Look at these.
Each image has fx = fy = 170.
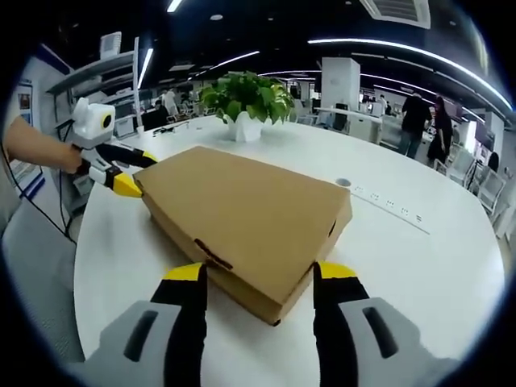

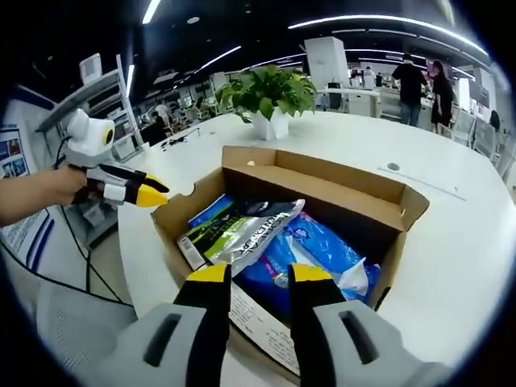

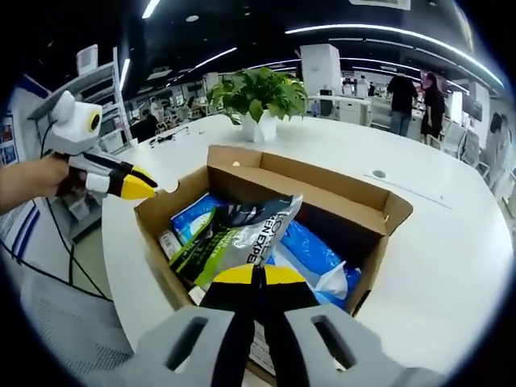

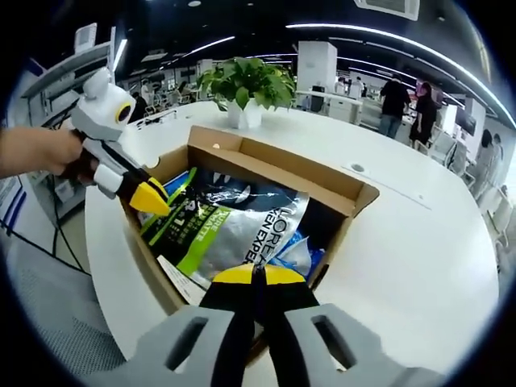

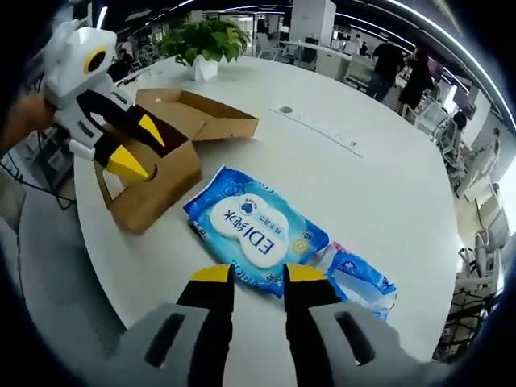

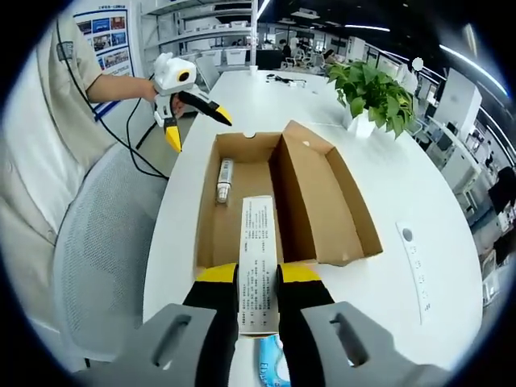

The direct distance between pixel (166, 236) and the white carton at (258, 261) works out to 0.264 m.
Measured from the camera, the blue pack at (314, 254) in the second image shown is 0.149 m away.
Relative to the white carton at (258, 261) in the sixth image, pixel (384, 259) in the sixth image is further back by 0.156 m.
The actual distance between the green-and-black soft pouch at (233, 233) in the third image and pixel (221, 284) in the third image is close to 0.067 m.
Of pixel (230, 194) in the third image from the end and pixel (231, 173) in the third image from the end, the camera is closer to pixel (230, 194) in the third image from the end.
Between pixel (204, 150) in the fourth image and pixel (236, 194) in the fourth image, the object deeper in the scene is pixel (204, 150) in the fourth image.
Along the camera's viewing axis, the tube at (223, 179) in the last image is 0.354 m out.
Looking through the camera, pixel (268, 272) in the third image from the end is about 0.096 m away.
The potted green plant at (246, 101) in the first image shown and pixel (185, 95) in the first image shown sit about 6.535 m from each other.
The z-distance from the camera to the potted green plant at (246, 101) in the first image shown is 0.553 m.
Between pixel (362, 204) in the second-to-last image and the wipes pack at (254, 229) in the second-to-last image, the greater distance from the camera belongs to pixel (362, 204) in the second-to-last image.
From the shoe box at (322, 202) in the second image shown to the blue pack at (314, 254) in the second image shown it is 0.057 m.
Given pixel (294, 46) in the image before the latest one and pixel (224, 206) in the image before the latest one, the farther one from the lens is pixel (294, 46) in the image before the latest one.
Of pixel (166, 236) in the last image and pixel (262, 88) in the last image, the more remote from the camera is pixel (262, 88) in the last image.
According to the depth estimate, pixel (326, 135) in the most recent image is 0.552 m from the camera.
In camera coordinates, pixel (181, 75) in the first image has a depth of 5.054 m.
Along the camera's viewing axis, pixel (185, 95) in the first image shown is 5.422 m out.
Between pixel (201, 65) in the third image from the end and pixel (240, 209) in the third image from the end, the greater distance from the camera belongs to pixel (201, 65) in the third image from the end.
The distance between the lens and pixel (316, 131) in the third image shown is 0.728 m.
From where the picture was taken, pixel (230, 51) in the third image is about 4.050 m away.
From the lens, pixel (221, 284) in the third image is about 0.081 m away.
